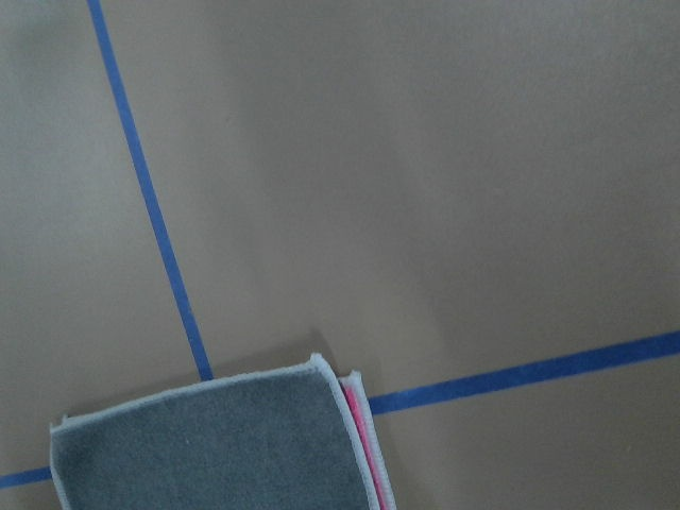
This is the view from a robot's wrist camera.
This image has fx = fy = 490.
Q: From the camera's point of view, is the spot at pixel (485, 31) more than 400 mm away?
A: no
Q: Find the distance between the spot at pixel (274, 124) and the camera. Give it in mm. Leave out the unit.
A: 287
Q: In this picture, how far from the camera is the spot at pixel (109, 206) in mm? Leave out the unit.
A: 341
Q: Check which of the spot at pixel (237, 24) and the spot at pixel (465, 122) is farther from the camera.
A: spot at pixel (237, 24)
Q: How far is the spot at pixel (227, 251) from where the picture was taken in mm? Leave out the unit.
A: 304
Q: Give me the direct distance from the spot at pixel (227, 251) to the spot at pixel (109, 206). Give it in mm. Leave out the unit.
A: 102
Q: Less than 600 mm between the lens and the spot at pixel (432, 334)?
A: yes
